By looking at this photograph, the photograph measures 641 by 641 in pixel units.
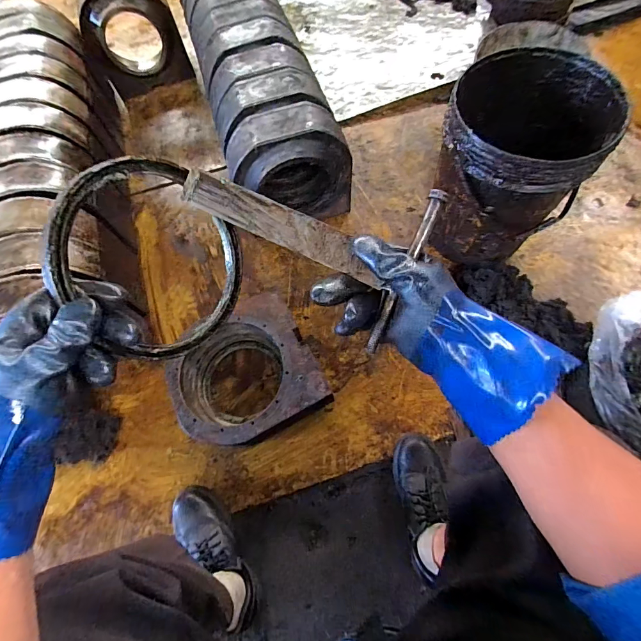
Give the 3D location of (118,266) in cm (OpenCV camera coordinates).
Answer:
(-54.7, -14.6, 96.8)

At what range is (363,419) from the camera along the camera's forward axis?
2.726 feet

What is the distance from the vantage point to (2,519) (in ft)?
0.880

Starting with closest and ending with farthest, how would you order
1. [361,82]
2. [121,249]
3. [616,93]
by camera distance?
[616,93] < [121,249] < [361,82]

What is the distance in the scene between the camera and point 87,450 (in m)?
0.815

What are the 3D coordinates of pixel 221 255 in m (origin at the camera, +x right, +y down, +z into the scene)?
(-0.285, -0.185, 1.022)

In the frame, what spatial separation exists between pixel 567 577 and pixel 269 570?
0.606 m

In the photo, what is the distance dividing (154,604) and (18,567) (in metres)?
0.165

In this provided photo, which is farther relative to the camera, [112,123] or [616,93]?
[112,123]

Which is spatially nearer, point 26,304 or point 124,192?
point 26,304

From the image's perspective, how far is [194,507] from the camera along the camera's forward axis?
2.377ft

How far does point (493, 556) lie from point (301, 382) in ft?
1.491

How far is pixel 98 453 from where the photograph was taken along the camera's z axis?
82.6 centimetres

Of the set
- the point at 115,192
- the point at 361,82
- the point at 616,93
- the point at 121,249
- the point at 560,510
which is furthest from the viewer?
the point at 361,82

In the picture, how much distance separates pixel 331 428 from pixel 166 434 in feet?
1.269

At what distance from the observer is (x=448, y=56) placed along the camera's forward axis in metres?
1.190

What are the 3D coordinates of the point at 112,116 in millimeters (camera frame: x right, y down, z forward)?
(-725, -709, 1239)

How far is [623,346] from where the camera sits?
673mm

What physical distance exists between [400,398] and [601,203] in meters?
0.823

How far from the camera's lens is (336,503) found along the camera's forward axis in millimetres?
770

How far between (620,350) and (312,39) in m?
1.419

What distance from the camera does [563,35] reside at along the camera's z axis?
96.5cm

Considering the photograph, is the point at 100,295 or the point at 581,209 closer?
the point at 100,295
